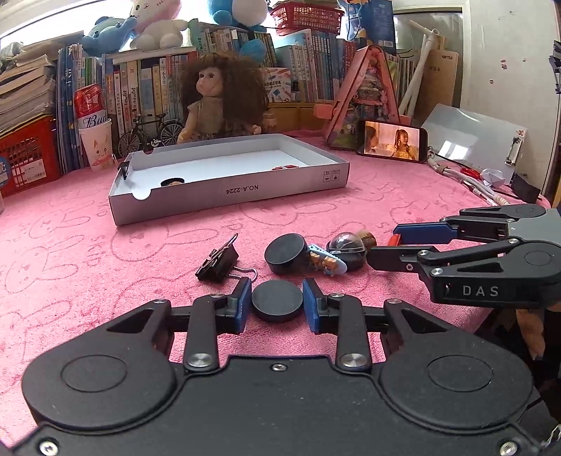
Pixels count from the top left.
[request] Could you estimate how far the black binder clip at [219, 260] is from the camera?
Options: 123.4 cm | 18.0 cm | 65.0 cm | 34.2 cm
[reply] 18.0 cm
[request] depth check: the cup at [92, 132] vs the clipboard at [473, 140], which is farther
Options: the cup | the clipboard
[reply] the clipboard
